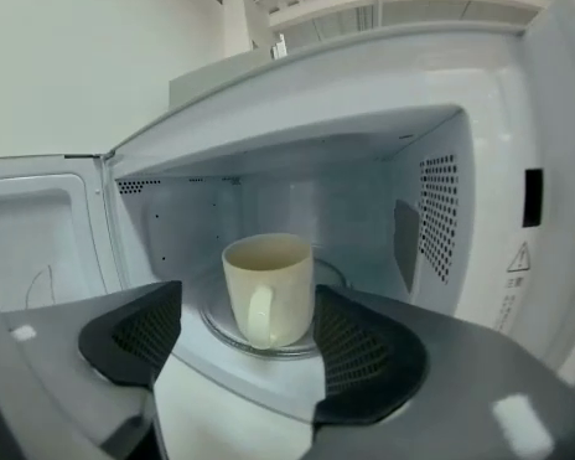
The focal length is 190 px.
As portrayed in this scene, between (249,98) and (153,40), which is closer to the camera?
(249,98)

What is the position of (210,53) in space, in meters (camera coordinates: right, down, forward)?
(-0.435, -1.083, 0.781)

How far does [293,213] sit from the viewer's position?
34.0 cm

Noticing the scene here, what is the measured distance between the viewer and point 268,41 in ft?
3.77

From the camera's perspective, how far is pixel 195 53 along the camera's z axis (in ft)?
2.23

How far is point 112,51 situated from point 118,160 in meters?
0.77

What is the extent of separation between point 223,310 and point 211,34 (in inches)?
60.37

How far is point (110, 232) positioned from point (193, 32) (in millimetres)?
1295

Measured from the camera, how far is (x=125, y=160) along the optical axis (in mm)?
112

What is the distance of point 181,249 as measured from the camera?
22.7 centimetres

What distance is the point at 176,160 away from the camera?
94mm

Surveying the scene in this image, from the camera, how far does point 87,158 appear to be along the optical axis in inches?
4.05

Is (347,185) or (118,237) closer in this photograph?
(118,237)

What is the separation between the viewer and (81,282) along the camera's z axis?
0.372 ft

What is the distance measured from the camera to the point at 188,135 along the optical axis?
82 millimetres

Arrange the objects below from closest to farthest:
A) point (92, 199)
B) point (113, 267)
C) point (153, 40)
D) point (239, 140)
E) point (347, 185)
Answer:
point (239, 140), point (92, 199), point (113, 267), point (347, 185), point (153, 40)

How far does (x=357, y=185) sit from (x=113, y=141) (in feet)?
2.41

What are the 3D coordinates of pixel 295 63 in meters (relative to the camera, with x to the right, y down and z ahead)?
(0.006, -0.061, 0.054)

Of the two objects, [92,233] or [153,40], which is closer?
[92,233]

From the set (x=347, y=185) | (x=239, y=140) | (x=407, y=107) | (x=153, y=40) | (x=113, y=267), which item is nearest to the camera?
(x=407, y=107)

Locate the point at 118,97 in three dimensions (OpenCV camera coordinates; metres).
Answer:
(-0.588, -0.460, 0.389)

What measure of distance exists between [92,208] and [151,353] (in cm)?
15.2

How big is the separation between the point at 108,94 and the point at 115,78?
0.08 meters
